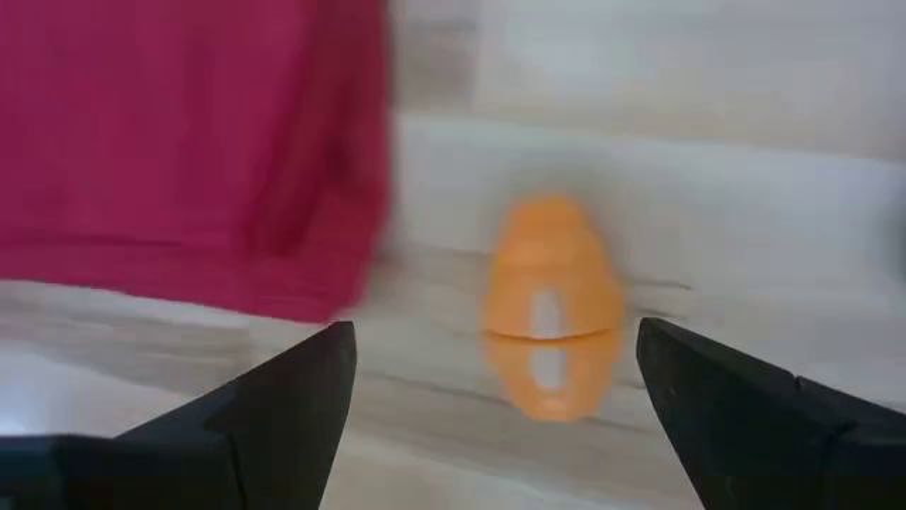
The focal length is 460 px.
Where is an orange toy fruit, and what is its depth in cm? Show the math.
Location: (555, 296)
Opposite edges: (553, 196), (553, 420)
Apparent size = 420 - 196 = 224 px
Physical size ≈ 6.8 cm
Distance from the camera = focal length · physical size / apparent size = 460 · 6.8 / 224 = 14.0 cm
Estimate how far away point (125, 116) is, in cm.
17.4
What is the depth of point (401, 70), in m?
0.15
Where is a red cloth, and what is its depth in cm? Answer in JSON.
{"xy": [193, 108], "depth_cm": 16.4}
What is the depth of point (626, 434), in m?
0.16
